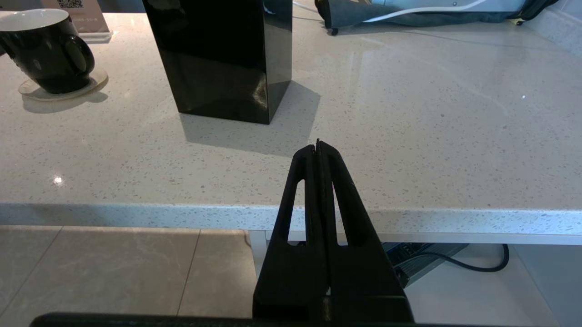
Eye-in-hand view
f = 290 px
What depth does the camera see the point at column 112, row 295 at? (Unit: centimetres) The point at column 112, row 295 sits about 104.9 centimetres away.
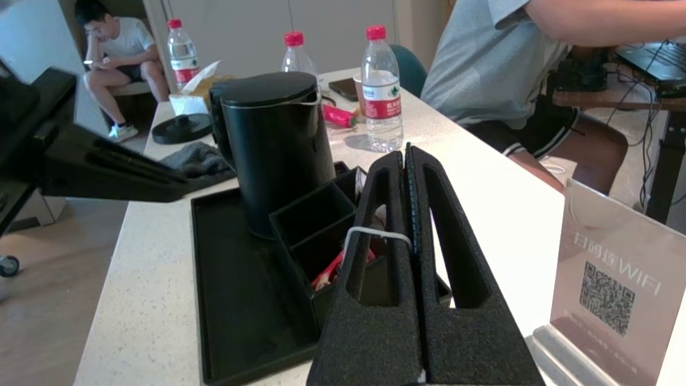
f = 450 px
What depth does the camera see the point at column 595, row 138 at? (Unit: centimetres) The point at column 595, row 138 sits about 126.3 centimetres away.
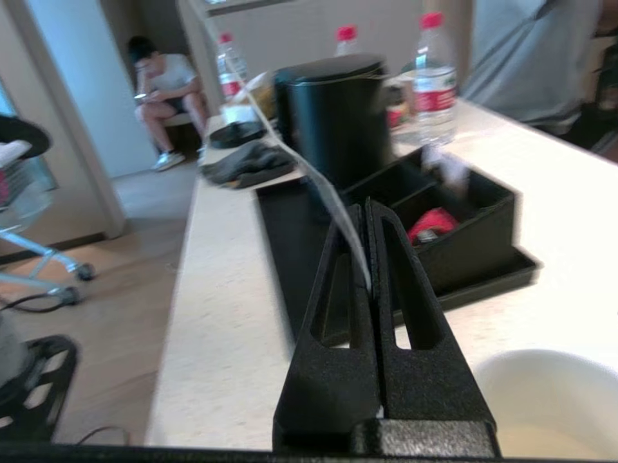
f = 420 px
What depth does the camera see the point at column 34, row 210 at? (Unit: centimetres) The point at column 34, row 210 sits about 186.9 centimetres away.
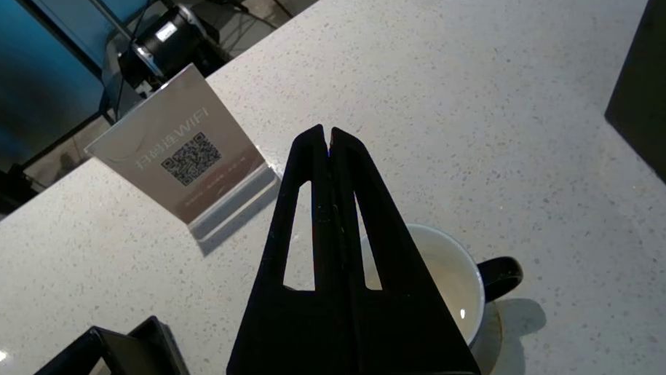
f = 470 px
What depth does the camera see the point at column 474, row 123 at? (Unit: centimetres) The point at column 474, row 123 sits about 43.6 centimetres away.
